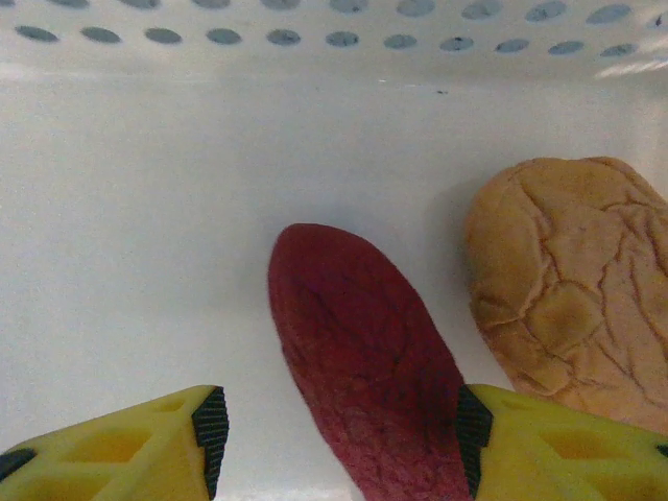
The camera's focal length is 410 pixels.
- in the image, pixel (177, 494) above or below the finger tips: below
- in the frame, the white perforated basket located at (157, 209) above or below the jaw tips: above
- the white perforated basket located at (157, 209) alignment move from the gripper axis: left by 0.056 metres; up by 0.030 metres
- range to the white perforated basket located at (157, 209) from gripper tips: 0.079 metres
